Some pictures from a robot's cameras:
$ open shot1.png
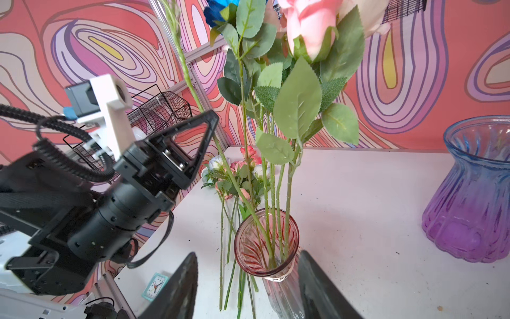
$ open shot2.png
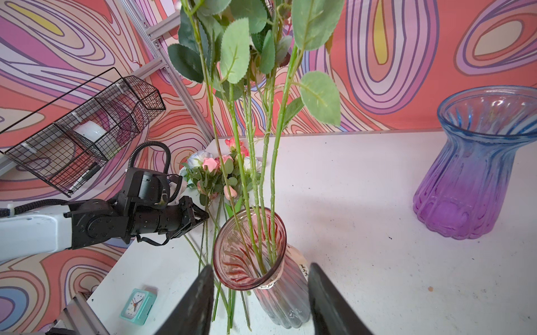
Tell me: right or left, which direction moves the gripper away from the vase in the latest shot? Left
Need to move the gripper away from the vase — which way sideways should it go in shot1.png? Left
